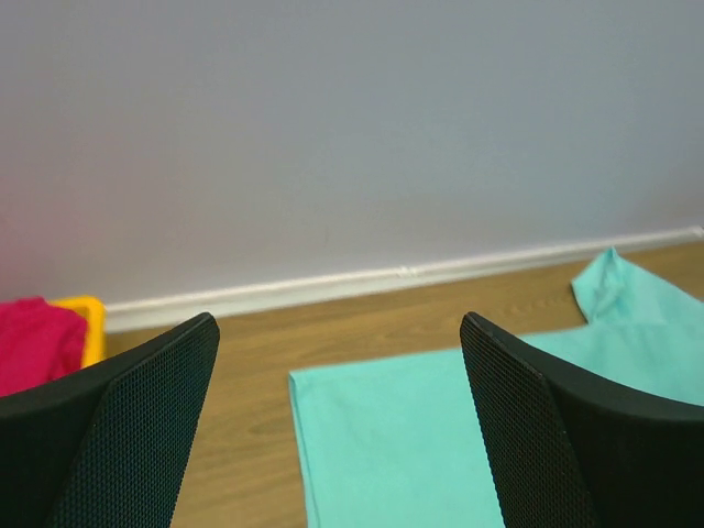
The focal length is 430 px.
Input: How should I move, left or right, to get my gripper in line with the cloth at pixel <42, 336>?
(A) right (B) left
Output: B
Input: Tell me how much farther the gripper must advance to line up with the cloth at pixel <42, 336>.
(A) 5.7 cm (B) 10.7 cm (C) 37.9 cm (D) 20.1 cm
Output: B
